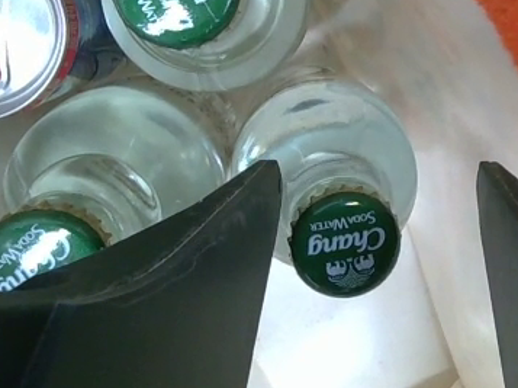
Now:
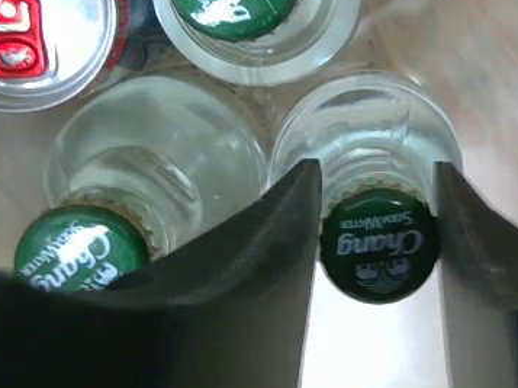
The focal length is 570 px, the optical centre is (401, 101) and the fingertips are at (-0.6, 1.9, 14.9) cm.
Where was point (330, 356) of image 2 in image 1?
[295, 355]
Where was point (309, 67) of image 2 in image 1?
[259, 72]
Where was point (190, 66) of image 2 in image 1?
[146, 76]
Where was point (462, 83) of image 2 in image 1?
[409, 84]
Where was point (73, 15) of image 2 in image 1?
[23, 27]
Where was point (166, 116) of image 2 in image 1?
[124, 125]
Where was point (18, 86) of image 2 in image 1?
out of view
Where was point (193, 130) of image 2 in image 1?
[151, 137]
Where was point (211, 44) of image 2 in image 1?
[160, 52]
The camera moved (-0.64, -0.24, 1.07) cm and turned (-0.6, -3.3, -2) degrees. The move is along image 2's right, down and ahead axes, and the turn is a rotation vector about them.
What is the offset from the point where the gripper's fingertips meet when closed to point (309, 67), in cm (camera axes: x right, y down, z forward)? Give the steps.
In image 1: (259, 72)
Lens distortion: small
With the camera's turn undone = (259, 72) rotated by (0.6, 3.3, 2) degrees = (295, 62)
Shift in x = 295 - 309 = -14 px
Pixels from centre = 295 - 401 = -106 px
Depth = (focal length * move right - pixels from centre * move ahead) / shift = (570 * (-0.64) - (-106) * 1.07) / (-14) = (-364.8 - (-113.42)) / (-14) = -251.38 / (-14) = 18.0 cm
Right of the camera = (x - centre x) * depth / focal length = (309 - 401) * 18.0 / 570 = -2.9 cm
Down from the camera = (y - centre y) * depth / focal length = (67 - 101) * 18.0 / 570 = -1.1 cm
Offset = (right, down, depth) - fingertips = (-2.9, -1.1, 18.0) - (-0.6, 1.9, 14.9) = (-2.3, -3.0, 3.1) cm
Between the fingers? no
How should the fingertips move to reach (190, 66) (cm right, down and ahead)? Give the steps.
In image 1: (146, 76)
Lens distortion: small
With the camera's turn undone = (146, 76) rotated by (0.6, 3.3, 2) degrees = (185, 63)
Shift in x = 185 - 190 = -5 px, too small to triangulate
Depth by eye ~ 19.1 cm
Right of the camera = (x - centre x) * depth / focal length = (190 - 401) * 19.1 / 570 = -7.1 cm
Down from the camera = (y - centre y) * depth / focal length = (66 - 101) * 19.1 / 570 = -1.2 cm
Offset = (right, down, depth) - fingertips = (-7.1, -1.2, 19.1) - (-0.6, 1.9, 14.9) = (-6.5, -3.1, 4.2) cm
Between the fingers? no
